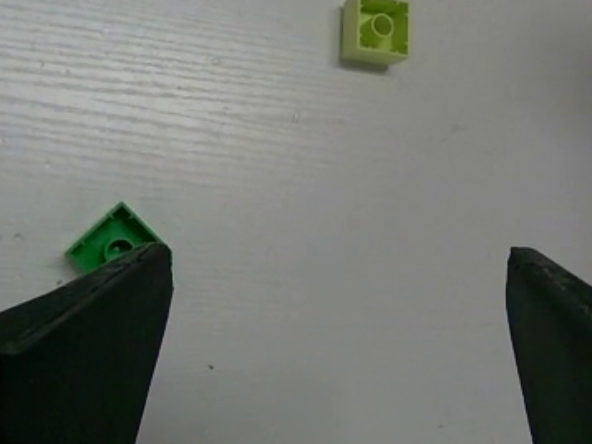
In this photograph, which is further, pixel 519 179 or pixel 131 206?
pixel 519 179

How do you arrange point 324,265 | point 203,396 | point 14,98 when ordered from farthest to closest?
point 324,265 → point 203,396 → point 14,98

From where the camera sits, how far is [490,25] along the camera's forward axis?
1.276ft

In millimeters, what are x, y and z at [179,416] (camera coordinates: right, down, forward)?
(-54, 92, 320)

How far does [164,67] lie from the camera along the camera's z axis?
32.1cm

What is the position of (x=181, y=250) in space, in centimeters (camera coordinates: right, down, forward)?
(-5.4, 1.4, 32.2)

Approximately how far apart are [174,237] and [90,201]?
4.2cm

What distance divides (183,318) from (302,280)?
6.3cm

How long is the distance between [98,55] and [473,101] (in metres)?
0.212

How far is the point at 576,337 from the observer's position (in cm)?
9.7

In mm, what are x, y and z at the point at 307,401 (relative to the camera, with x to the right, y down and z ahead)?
(7, 93, 342)

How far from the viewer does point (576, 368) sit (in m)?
0.098

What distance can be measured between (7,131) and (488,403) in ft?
0.966

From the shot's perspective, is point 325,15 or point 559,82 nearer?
point 325,15

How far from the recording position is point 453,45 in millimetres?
380

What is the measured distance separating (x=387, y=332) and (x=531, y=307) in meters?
0.241

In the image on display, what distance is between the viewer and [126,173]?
314 millimetres

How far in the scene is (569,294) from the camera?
0.353ft

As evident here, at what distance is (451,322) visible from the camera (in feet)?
1.226

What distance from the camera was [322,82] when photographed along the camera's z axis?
1.147 ft

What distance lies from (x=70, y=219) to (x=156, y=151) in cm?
5.0

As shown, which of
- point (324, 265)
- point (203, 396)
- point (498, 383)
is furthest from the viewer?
point (498, 383)

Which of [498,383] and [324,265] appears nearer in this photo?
[324,265]
